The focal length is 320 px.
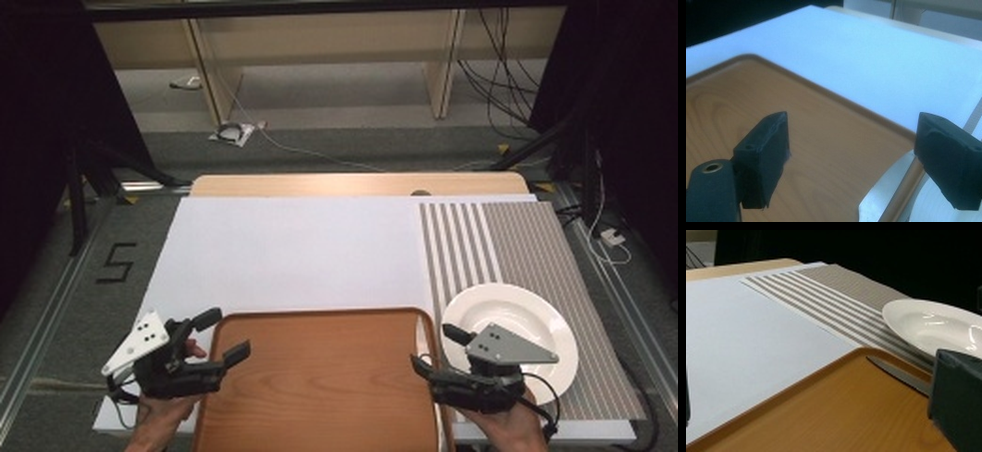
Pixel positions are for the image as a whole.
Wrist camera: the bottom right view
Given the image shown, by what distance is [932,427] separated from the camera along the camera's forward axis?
0.33 meters

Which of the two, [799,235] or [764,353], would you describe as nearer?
[764,353]

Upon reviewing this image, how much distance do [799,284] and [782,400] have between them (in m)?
0.35

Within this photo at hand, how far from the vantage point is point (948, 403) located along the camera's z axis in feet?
0.31

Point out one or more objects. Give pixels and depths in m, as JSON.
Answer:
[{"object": "plate", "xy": [961, 333], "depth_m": 0.527}, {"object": "grey knife blade", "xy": [902, 375], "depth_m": 0.401}]

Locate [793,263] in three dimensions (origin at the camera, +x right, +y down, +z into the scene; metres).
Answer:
(-0.095, -0.179, 0.743)

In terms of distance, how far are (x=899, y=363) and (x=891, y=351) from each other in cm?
4.4

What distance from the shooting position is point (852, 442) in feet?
0.93

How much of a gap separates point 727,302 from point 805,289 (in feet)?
0.56

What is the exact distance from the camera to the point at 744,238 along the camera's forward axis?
1.25 m

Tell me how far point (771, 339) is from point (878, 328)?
184 millimetres

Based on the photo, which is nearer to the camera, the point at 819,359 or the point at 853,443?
the point at 853,443

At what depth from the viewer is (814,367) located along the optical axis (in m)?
0.37

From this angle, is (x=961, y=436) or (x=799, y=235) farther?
(x=799, y=235)

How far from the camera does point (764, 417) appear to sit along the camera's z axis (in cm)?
27.7

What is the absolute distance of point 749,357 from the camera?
1.172 ft

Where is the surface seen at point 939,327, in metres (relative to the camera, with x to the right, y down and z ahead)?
(0.160, -0.021, 0.531)

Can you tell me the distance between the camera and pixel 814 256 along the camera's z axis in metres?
1.12
